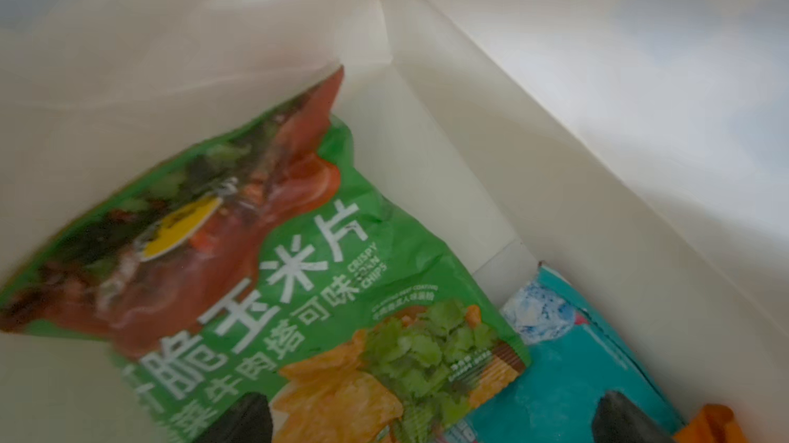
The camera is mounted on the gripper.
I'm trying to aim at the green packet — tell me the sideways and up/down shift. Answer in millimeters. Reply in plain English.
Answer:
Move the gripper 51 mm left and 30 mm up.
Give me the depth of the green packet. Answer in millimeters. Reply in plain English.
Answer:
The green packet sits about 98 mm away.
